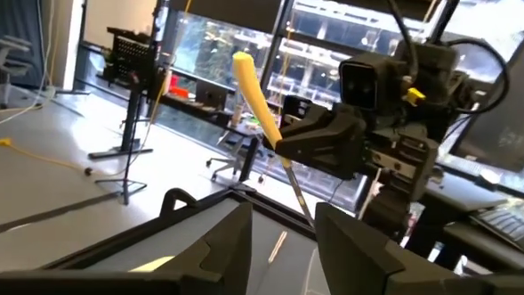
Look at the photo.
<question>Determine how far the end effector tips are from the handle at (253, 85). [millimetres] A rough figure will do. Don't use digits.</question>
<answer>one hundred twenty-seven millimetres</answer>
